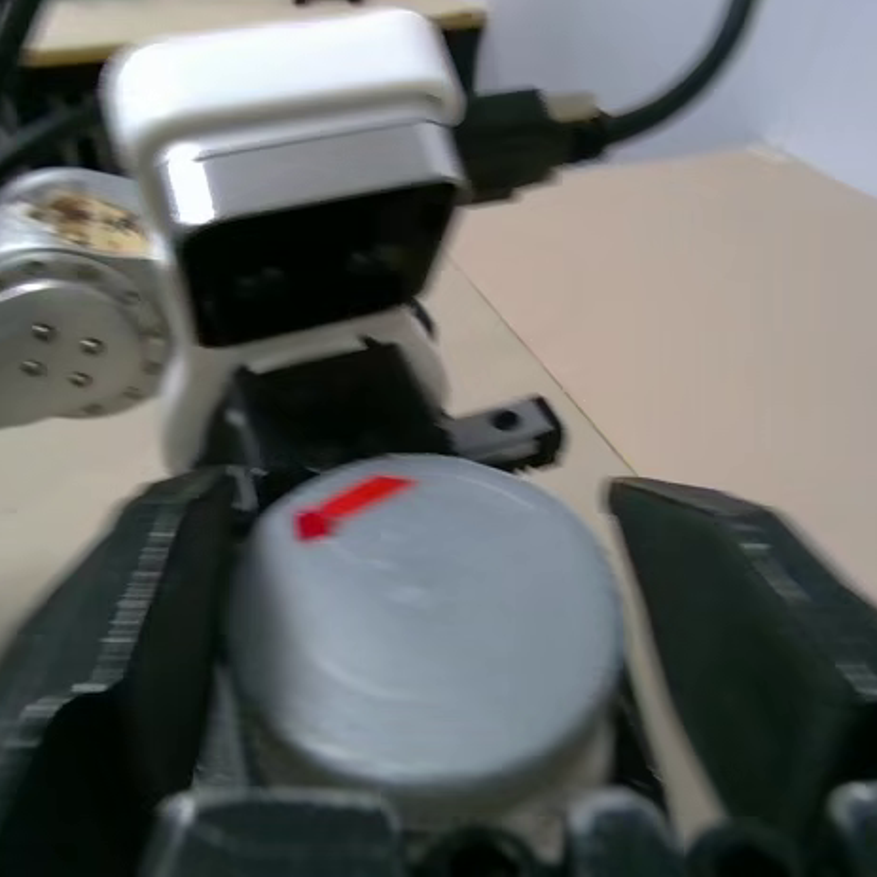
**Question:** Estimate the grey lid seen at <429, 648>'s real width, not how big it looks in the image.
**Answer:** 1.8 in

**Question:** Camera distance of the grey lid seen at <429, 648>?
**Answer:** 3.3 in

